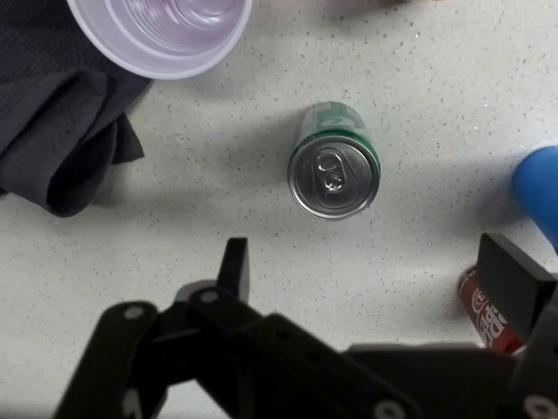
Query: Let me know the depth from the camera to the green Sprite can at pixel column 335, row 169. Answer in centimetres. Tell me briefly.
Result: About 25.2 cm from the camera.
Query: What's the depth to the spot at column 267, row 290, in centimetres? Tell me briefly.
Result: About 42.1 cm.
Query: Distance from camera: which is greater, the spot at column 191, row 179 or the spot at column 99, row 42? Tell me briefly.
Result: I'd go with the spot at column 191, row 179.
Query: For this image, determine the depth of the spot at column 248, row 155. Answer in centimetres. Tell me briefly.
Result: Somewhere near 36.6 cm.
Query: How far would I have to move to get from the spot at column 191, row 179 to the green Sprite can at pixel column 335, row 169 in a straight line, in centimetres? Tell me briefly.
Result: Straight line: 16.9 cm.
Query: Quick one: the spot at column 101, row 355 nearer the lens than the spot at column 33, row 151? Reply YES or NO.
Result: YES
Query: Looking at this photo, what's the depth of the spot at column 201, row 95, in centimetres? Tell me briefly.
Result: I'd estimate 34.8 cm.
